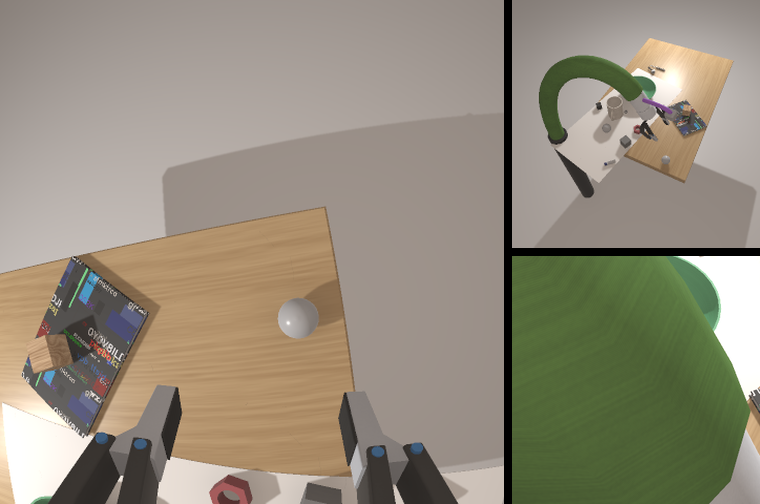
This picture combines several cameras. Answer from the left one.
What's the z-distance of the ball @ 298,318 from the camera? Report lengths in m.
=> 0.30
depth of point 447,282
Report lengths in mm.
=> 987
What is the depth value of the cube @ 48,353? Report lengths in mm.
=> 343
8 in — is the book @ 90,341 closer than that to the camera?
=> No
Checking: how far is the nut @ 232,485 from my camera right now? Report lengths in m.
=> 0.31
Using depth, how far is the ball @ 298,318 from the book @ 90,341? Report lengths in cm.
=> 24
